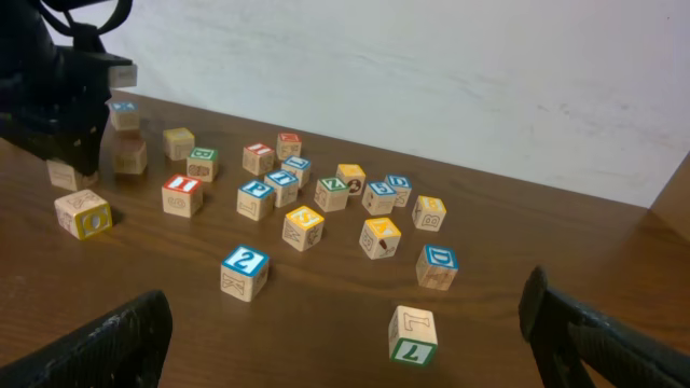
the yellow-faced cube at (303, 226) width, estimated: 4.3 centimetres
